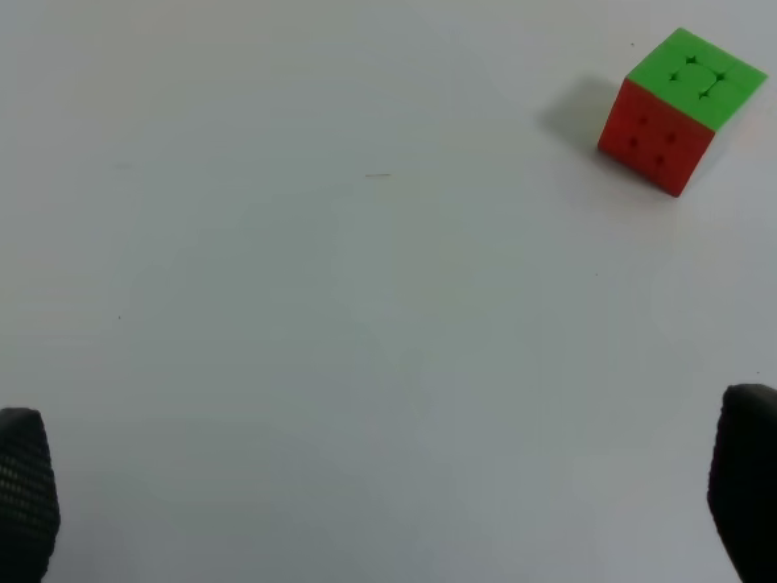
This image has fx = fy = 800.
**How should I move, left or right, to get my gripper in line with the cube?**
Compared with the jaws, the cube is off to the right.

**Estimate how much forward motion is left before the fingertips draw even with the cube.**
Measured along the approach axis, the fingertips are short of the cube by 303 millimetres.

